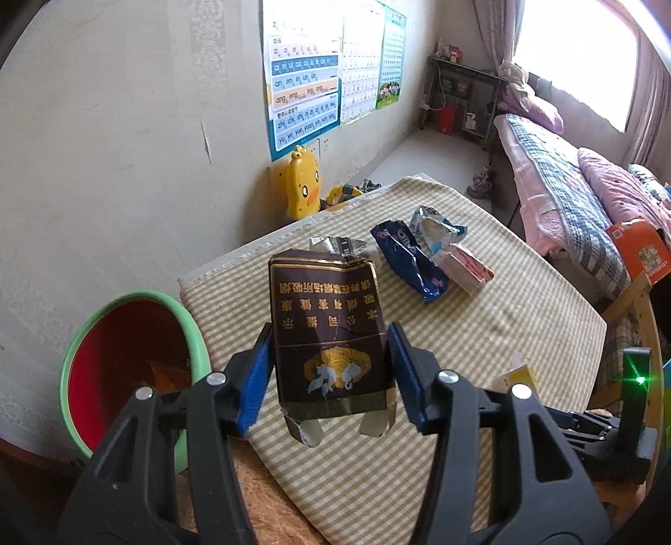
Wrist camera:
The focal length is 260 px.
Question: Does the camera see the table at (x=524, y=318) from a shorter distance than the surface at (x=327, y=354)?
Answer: No.

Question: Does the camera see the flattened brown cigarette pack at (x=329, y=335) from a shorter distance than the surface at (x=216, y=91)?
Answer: Yes.

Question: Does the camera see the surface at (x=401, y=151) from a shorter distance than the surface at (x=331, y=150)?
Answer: No.

